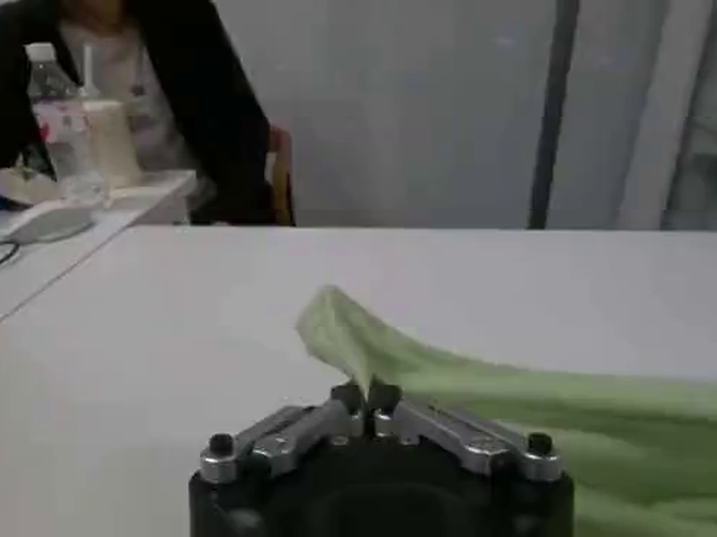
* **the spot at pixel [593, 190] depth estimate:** 1825 millimeters
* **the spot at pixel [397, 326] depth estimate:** 413 millimeters
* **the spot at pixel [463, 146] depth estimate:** 1801 millimeters
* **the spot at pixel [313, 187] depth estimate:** 1915 millimeters
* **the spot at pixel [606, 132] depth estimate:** 1735 millimeters
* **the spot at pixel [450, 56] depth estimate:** 1680 millimeters
